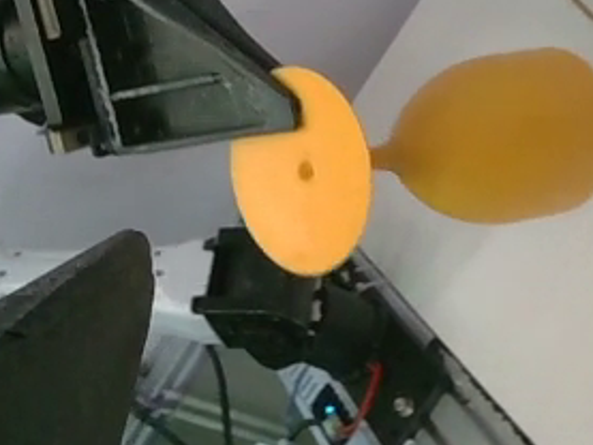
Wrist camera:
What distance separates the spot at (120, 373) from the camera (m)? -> 0.136 metres
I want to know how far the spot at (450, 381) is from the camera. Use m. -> 0.585 metres
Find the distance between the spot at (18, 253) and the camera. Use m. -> 0.656 metres
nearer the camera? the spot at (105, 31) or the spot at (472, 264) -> The spot at (105, 31)
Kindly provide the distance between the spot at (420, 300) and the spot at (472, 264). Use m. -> 0.054 metres
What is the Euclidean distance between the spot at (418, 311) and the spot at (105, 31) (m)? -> 0.383 metres
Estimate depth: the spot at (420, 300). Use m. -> 0.645 metres
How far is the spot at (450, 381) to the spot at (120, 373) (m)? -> 0.476 metres
